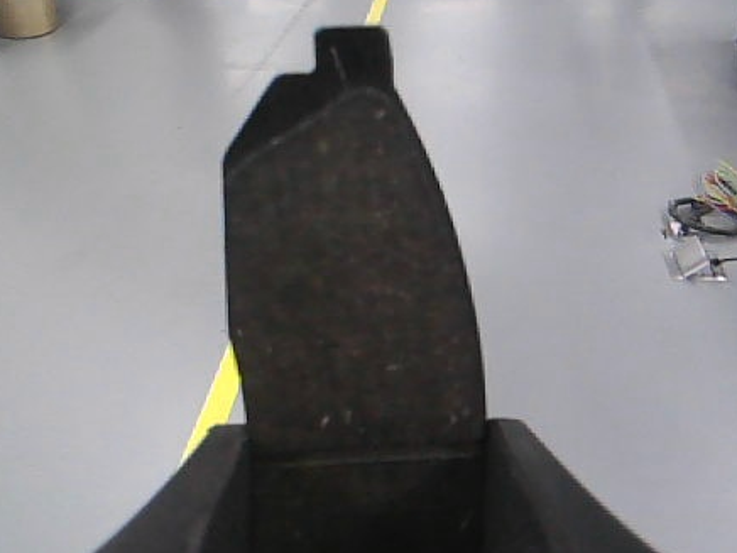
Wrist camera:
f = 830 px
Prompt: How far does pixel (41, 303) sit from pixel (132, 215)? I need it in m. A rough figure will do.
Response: 0.4 meters

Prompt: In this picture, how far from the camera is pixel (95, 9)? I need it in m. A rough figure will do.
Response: 3.6 meters

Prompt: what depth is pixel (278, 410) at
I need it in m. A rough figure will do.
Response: 0.1 meters

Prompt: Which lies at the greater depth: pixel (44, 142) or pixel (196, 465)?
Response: Pixel (44, 142)

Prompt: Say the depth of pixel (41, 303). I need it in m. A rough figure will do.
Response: 1.9 meters

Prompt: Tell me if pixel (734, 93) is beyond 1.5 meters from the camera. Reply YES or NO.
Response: YES

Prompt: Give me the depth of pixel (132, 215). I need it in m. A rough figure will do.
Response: 2.2 meters

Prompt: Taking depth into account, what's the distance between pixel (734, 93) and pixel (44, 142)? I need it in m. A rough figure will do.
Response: 2.2 meters

